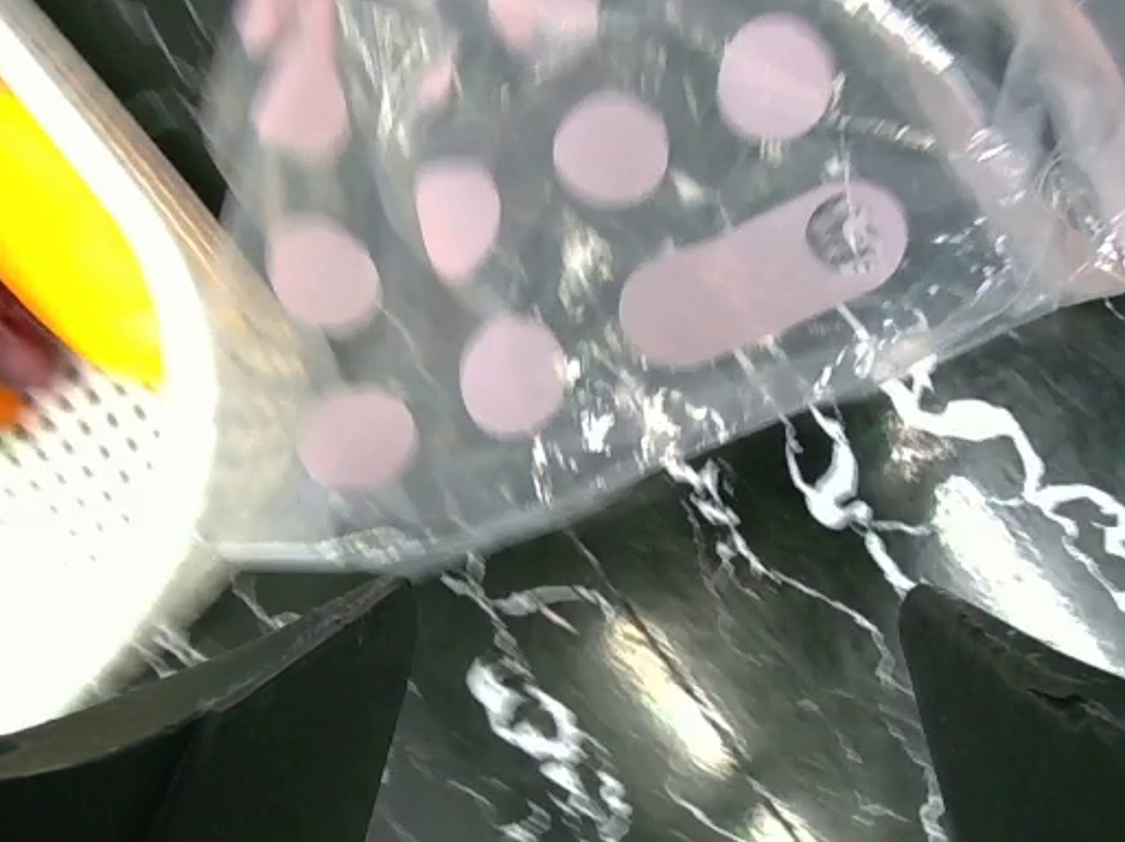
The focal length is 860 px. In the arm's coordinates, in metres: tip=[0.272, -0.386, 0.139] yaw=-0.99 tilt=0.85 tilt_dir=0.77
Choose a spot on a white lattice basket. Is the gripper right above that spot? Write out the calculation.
White lattice basket: at (90, 504)
Spot straight below the gripper: (745, 548)
Gap right in the image ≈ -0.240 m
Gap up in the image ≈ 0.009 m
Image right, in the arm's axes = (cos(yaw), sin(yaw)) = (cos(-0.99), sin(-0.99)) = (0.549, -0.836)
Image up, in the arm's axes = (-sin(yaw), cos(yaw)) = (0.836, 0.549)
Move = gap right × image right + gap up × image up = -0.240 × (0.549, -0.836) + 0.009 × (0.836, 0.549) = (-0.124, 0.206) m
Goal = tip + move = (0.272, -0.386) + (-0.124, 0.206) = (0.148, -0.180) m
Length of the move = √((-0.124)² + 0.206²) = 0.240 m
Lined up (within 0.02 m)? 0.240 ≥ 0.02, so no
